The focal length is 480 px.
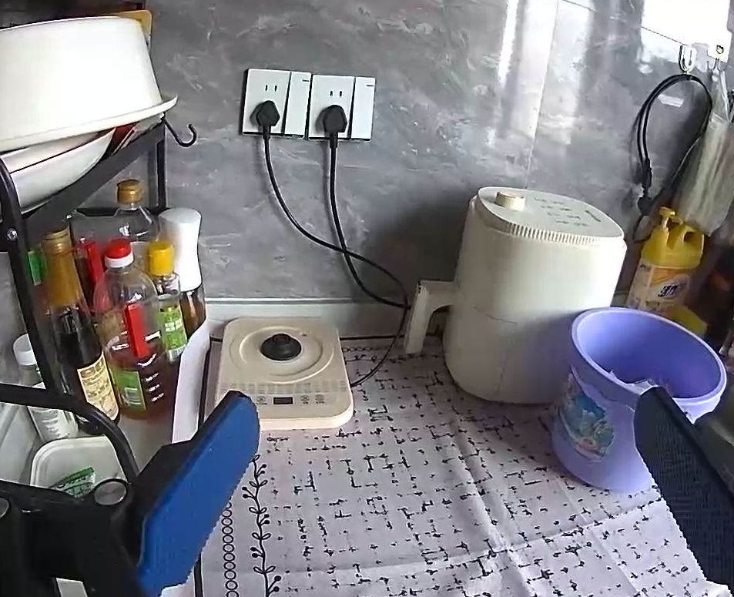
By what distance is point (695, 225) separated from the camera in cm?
72.5

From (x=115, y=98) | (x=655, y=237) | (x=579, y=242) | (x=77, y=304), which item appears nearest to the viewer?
(x=115, y=98)

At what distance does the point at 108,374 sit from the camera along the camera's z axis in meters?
0.503

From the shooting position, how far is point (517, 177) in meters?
0.702

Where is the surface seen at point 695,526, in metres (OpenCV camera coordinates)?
(0.064, 0.049, 0.072)

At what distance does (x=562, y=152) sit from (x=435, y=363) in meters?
0.394

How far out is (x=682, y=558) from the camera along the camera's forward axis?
0.375 meters

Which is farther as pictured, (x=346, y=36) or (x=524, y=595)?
(x=346, y=36)

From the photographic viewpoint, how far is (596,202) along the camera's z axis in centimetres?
74.9

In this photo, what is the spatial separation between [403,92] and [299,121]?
14.8 centimetres

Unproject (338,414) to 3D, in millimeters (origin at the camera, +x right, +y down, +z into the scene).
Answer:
(-36, 137, 551)

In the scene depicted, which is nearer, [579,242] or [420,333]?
[579,242]

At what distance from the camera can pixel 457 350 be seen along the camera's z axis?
2.075 ft

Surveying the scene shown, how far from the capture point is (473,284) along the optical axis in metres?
0.581

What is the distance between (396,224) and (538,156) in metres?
0.252

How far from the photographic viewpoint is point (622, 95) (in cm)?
65.6

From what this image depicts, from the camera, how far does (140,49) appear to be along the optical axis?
29.6 centimetres

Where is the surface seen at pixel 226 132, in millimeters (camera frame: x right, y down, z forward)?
(-195, -218, 595)

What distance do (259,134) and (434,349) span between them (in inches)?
16.26

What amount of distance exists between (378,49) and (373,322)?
41.2cm

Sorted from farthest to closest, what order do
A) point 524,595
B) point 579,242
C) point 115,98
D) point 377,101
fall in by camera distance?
point 377,101, point 579,242, point 524,595, point 115,98

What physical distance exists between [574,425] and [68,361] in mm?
567

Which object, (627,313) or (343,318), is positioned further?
(343,318)
